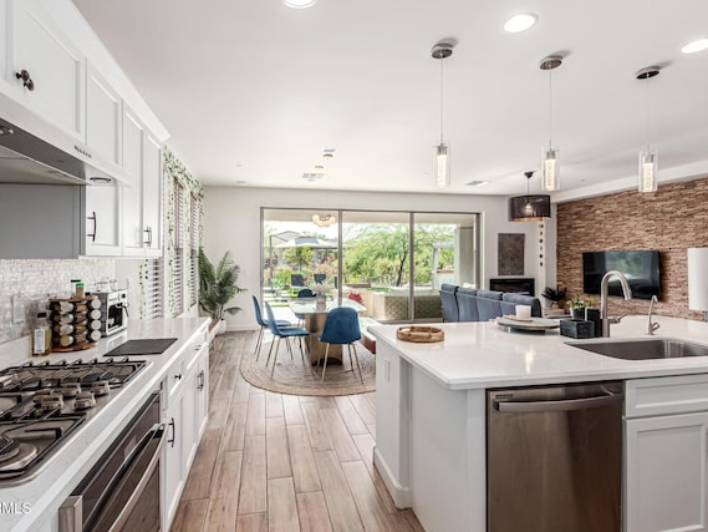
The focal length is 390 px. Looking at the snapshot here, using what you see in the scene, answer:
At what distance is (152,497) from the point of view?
1458 millimetres

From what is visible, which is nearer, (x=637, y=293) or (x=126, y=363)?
(x=126, y=363)

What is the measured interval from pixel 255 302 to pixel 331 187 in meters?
3.19

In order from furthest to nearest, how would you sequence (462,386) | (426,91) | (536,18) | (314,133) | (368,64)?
(314,133) > (426,91) > (368,64) > (536,18) > (462,386)

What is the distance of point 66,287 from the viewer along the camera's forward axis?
2227 millimetres

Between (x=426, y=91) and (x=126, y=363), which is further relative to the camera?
(x=426, y=91)

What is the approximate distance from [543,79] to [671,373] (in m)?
2.24

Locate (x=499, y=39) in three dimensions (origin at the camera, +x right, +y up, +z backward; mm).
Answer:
(882, 1376, -2380)

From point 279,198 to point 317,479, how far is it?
231 inches

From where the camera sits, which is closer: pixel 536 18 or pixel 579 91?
pixel 536 18

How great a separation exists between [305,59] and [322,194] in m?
5.14

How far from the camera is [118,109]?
6.49 ft

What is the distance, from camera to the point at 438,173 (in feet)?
8.06

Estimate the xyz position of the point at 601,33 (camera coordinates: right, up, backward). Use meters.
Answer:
(1.47, 1.39, -2.36)

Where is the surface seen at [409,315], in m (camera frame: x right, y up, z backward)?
(1.18, -1.06, -8.23)

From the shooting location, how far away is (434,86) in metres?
3.04

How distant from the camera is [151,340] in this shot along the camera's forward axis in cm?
222

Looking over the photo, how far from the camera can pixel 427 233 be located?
8435mm

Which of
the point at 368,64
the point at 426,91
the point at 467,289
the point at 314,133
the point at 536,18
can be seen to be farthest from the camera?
the point at 467,289

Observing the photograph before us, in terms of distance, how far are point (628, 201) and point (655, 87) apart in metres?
4.76

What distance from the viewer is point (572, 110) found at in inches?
143

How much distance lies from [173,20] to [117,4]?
272mm

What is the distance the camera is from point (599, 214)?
7.79 m
